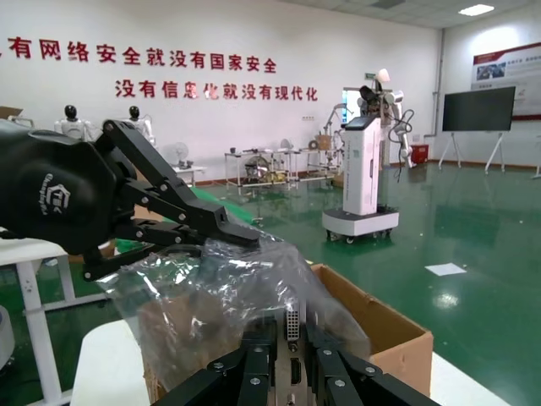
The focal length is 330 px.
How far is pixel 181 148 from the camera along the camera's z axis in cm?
589.2

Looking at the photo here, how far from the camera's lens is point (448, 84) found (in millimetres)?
7465

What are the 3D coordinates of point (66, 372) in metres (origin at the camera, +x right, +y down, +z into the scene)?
(-0.996, 0.810, 1.584)

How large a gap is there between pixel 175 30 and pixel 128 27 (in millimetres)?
742

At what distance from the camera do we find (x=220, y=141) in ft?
20.092

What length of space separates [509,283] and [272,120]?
488.0 cm

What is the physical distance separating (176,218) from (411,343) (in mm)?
302

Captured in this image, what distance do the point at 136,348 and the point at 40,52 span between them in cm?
591.4

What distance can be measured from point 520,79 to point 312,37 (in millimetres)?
4076

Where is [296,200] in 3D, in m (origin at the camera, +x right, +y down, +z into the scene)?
(0.379, -0.068, 5.257)

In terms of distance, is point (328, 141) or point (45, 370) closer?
point (45, 370)

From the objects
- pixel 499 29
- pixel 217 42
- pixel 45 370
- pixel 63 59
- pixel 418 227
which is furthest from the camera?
pixel 499 29

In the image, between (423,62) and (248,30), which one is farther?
(423,62)

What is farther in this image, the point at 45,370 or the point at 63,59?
the point at 63,59

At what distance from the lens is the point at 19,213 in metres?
0.213

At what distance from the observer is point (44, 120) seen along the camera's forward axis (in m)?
5.085

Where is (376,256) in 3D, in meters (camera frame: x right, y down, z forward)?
(0.923, 0.456, 2.930)

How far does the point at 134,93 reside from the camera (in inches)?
216.57

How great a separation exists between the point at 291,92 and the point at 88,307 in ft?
17.511

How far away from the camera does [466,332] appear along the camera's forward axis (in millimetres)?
1804

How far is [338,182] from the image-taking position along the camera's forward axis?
20.169 feet

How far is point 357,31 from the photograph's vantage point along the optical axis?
6661mm

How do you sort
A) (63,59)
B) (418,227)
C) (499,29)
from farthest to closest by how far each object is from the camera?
(499,29)
(63,59)
(418,227)
